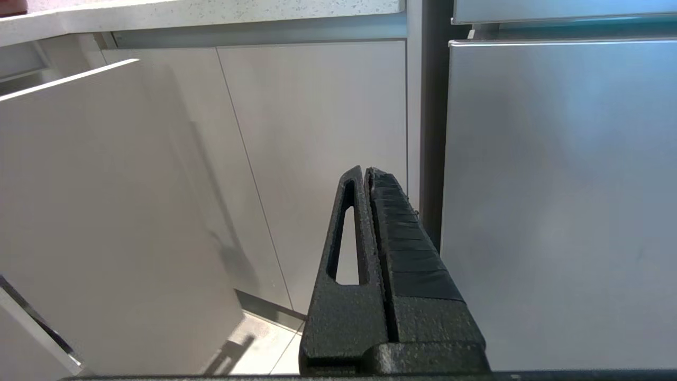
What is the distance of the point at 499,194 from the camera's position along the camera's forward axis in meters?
0.363

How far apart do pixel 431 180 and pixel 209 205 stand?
506 mm

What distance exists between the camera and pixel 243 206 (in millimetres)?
710

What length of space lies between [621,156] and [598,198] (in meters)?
0.047

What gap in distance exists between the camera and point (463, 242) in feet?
1.366

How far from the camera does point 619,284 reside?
1.171ft

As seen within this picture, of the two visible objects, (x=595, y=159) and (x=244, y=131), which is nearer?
(x=595, y=159)

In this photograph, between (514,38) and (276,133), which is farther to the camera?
(276,133)

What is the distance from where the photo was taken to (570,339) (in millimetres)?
424

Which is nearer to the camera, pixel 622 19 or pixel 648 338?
pixel 622 19

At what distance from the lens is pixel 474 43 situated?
30.1 centimetres

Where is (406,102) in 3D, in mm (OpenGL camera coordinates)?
(93, 124, -444)

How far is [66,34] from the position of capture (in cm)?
63.2

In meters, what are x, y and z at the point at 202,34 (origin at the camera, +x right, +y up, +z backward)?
(-0.211, 0.253, -0.519)

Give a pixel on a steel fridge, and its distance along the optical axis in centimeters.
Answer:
[555,201], 34.0 centimeters

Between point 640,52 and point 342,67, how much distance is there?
0.310 metres

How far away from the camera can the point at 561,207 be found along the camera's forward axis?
0.340m
